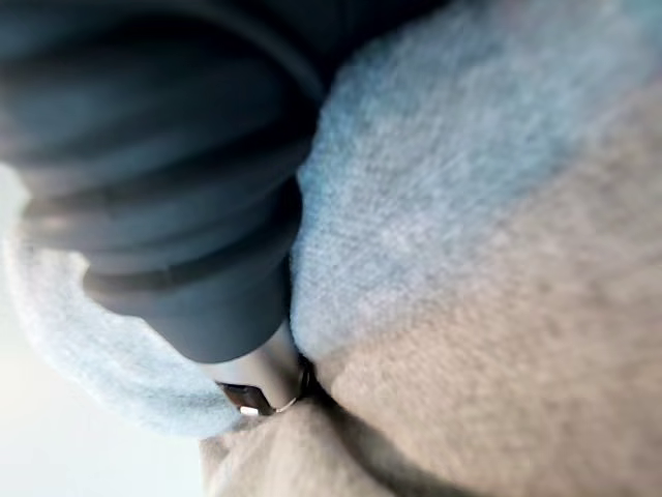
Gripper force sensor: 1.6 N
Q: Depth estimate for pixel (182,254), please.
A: 6 centimetres
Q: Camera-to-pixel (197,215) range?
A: 5 centimetres
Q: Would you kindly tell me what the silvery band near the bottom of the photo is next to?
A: The silvery band is next to soft, fuzzy material.
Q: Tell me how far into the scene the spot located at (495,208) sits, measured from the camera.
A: 5 centimetres
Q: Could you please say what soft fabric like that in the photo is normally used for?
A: Soft fabric is normally used for making things such as clothing, cushions or soft toys.
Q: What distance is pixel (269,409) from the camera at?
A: 9 centimetres
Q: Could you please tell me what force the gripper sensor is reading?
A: The gripper force sensor is reading 1.6 N.
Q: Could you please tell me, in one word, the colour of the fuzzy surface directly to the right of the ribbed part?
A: Blue
